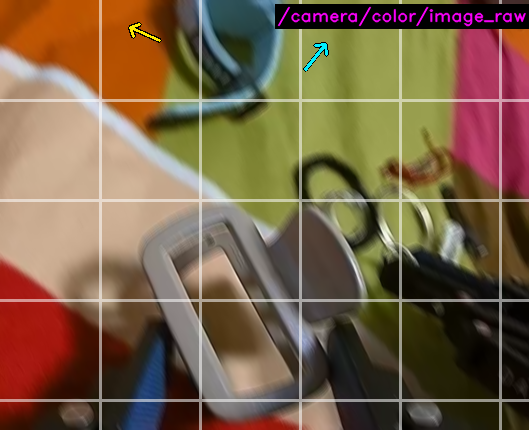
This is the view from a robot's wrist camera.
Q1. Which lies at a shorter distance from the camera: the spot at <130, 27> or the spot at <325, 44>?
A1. the spot at <130, 27>

